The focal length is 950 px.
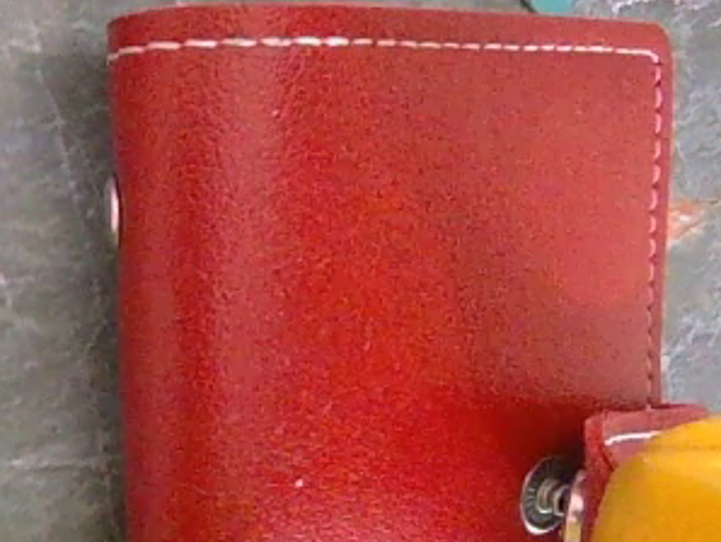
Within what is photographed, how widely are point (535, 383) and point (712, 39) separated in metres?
0.073

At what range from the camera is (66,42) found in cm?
8.5

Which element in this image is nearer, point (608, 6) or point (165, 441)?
point (165, 441)

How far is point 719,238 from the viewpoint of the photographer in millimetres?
160

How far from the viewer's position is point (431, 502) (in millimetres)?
99

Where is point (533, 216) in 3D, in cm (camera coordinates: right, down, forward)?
(1.8, -0.5, 10.6)

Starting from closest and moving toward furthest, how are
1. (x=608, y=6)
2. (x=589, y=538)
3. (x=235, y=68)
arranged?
1. (x=235, y=68)
2. (x=589, y=538)
3. (x=608, y=6)

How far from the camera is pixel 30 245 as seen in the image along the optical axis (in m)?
0.083

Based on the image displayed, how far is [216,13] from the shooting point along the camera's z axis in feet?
0.259

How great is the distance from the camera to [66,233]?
3.35 inches

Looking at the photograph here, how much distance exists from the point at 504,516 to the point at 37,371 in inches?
2.12

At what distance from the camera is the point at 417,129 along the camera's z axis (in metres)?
0.094

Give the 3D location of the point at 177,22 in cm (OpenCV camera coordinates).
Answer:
(-1.5, -2.0, 7.8)

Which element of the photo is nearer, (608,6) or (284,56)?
(284,56)

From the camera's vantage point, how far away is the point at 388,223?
0.303 ft

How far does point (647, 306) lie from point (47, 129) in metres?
0.075

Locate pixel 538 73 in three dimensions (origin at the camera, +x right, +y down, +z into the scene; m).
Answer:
(0.018, -0.020, 0.104)

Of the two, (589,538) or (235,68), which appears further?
(589,538)

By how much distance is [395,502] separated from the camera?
9.6cm

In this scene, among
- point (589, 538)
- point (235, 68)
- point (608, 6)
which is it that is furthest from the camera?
point (608, 6)
